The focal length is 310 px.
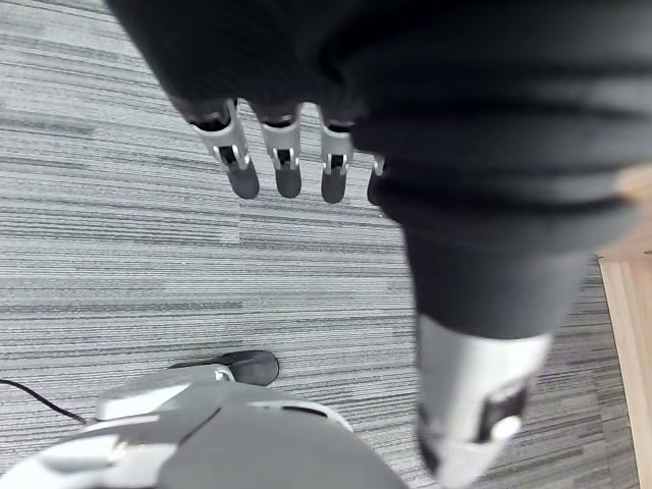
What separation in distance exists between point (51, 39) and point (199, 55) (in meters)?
0.795

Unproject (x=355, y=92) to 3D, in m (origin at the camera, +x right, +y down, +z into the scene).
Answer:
(0.004, -0.027, 0.051)

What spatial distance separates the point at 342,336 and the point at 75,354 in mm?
463

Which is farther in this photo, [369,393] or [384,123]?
[369,393]

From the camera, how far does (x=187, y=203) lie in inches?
23.37

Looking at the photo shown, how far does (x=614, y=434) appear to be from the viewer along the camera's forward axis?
34.22 inches

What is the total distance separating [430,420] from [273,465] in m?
0.063

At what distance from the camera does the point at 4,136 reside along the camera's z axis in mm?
513

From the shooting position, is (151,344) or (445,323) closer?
(445,323)

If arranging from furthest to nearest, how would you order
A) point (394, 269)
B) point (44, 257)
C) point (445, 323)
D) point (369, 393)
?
point (394, 269)
point (369, 393)
point (44, 257)
point (445, 323)

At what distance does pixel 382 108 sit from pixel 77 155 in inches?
27.34

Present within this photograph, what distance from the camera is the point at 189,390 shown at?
194 mm

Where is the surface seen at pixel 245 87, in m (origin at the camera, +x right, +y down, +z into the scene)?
(-0.019, -0.036, 0.067)

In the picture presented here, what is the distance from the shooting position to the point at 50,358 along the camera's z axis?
0.484 metres

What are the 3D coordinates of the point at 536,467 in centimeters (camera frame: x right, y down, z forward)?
(50.4, 53.3, 75.5)

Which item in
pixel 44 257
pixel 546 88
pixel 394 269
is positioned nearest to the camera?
pixel 546 88

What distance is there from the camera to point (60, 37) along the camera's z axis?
22.41 inches

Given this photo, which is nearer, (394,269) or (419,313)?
(419,313)

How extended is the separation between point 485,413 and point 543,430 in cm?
97.4

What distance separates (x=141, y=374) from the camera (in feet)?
1.705

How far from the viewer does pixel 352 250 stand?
0.697 m

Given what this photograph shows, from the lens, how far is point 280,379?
593 millimetres

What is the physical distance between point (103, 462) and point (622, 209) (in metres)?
0.170
